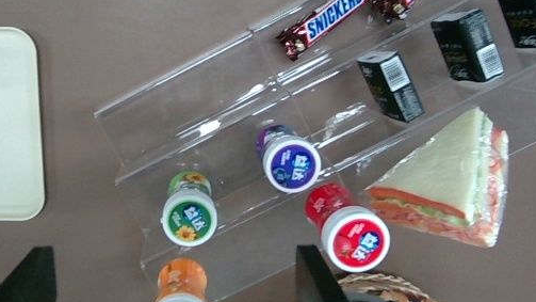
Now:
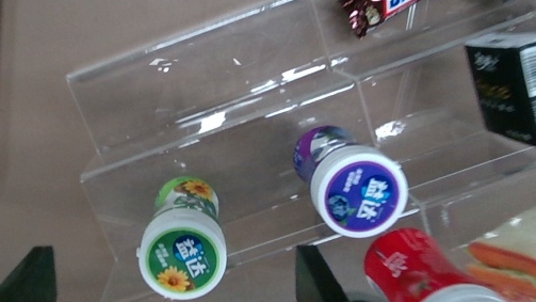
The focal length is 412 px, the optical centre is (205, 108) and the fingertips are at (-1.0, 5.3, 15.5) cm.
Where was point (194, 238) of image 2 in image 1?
[194, 206]
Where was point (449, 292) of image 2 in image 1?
[339, 212]
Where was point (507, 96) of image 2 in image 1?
[382, 92]
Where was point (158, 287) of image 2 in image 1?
[177, 240]
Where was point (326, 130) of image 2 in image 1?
[274, 128]
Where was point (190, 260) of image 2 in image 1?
[194, 220]
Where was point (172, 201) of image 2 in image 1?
[178, 187]
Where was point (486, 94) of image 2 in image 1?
[373, 91]
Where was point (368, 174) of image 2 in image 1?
[294, 152]
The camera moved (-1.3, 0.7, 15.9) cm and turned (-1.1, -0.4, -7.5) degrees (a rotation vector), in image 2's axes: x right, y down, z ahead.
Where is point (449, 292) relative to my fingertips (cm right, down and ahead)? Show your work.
Same point in image 1: (339, 212)
Lens distortion: small
With the camera's turn undone = (339, 212) rotated by (1.1, 0.4, 7.5) degrees = (327, 221)
Parallax in x = 327 − 449 = -122 px
Pixels from centre = 327 − 205 = 122 px
Depth = (focal length × move right − pixels from centre × move ahead) / parallax = (412 × (-1.3) − 122 × 15.9) / (-122) = (-535.6 − 1939.8) / (-122) = -2475.4 / (-122) = 20.3 cm
Right of the camera ≈ 12.2 cm
Down from the camera ≈ 9.2 cm
From the fingertips = (right, down, depth) − fingertips = (12.2, 9.2, 20.3) − (-1.0, 5.3, 15.5) = (13.2, 3.9, 4.8) cm
Between the fingers? no
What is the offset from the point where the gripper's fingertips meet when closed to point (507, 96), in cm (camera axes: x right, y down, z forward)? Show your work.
Same point in image 1: (382, 92)
Lens distortion: small
With the camera's turn undone = (382, 92) rotated by (1.1, 0.4, 7.5) degrees = (387, 108)
Parallax in x = 387 − 507 = -120 px
Pixels from centre = 387 − 205 = 182 px
Depth = (focal length × move right − pixels from centre × move ahead) / parallax = (412 × (-1.3) − 182 × 15.9) / (-120) = (-535.6 − 2893.8) / (-120) = -3429.4 / (-120) = 28.6 cm
Right of the camera ≈ 21.3 cm
Down from the camera ≈ -0.8 cm
From the fingertips = (right, down, depth) − fingertips = (21.3, -0.8, 28.6) − (-1.0, 5.3, 15.5) = (22.3, -6.1, 13.1) cm
Between the fingers? no
